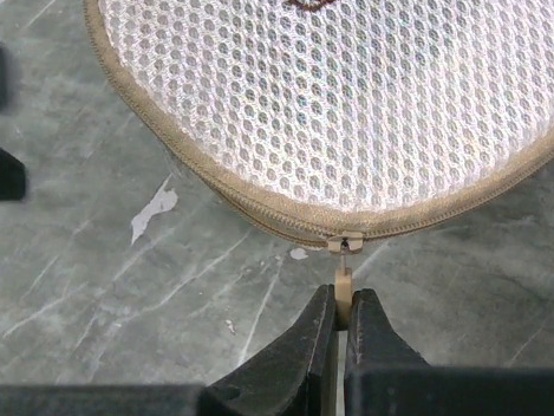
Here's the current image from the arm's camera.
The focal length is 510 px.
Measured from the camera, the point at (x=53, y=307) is 28.3cm away.
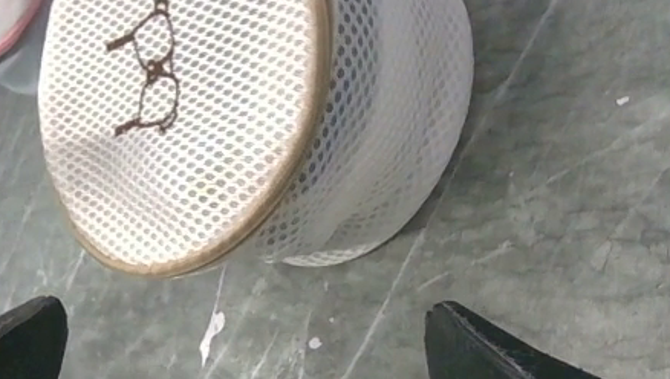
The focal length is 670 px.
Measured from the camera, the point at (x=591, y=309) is 24.2cm away.
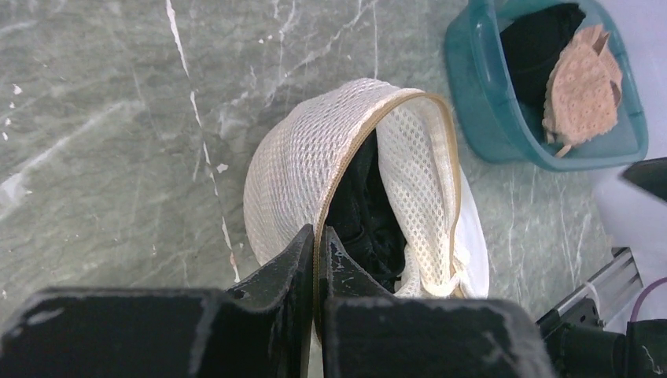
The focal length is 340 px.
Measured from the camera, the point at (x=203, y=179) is 25.1cm away.
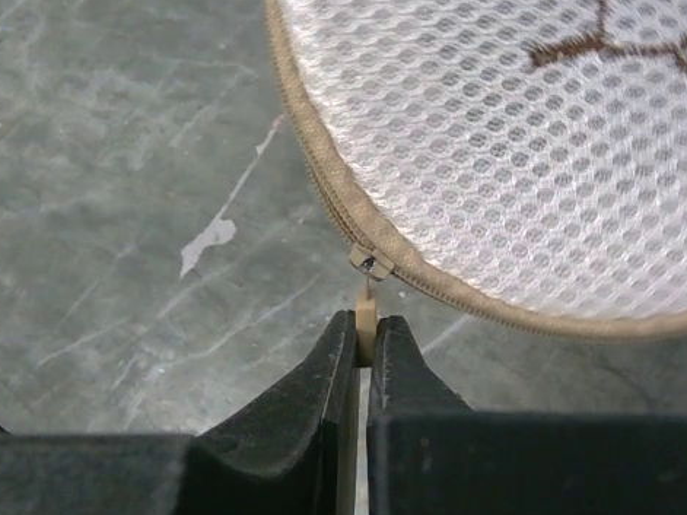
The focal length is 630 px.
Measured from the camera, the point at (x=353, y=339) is 12.2cm away.
